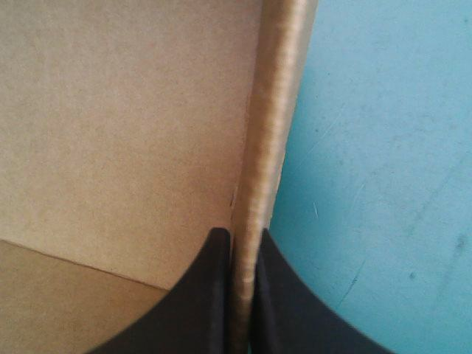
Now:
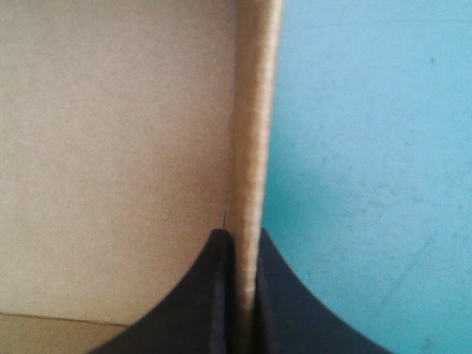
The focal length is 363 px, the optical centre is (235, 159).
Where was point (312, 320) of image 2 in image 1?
on the gripper
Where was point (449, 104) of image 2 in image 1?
out of view
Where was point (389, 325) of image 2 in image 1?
[442, 228]
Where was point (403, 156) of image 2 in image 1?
[457, 95]
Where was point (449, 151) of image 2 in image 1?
out of view
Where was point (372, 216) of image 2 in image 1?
[431, 140]
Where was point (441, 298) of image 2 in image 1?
out of view
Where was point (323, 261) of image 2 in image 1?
[390, 174]
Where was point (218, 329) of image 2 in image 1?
on the gripper
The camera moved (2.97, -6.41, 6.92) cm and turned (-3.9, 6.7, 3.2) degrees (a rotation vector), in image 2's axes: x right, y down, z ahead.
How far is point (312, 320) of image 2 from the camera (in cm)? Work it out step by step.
Same point in image 1: it moves with the camera, so can't triangulate
Estimated depth: about 7.1 cm
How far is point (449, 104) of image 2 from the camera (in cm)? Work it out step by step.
Same point in image 1: out of view, so can't triangulate
Estimated depth: about 17.6 cm
